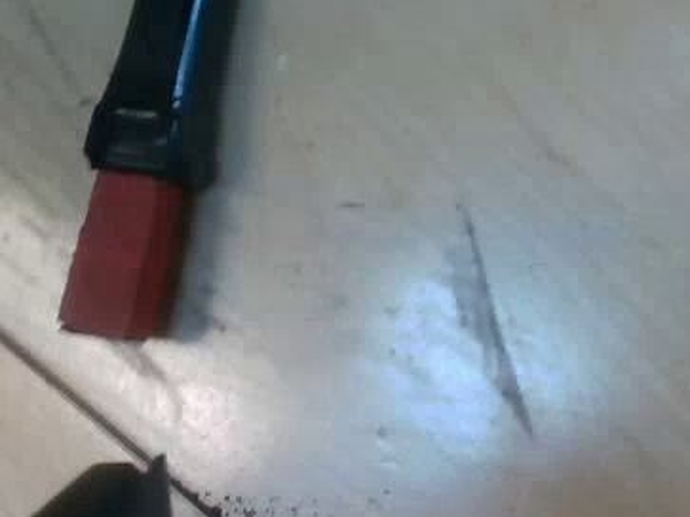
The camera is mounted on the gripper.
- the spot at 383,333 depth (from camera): 328 mm
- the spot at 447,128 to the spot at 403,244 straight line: 36 mm
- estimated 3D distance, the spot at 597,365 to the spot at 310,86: 116 mm
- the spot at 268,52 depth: 345 mm
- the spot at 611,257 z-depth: 317 mm
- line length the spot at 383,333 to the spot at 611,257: 67 mm
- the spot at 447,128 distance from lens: 331 mm
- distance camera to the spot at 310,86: 341 mm
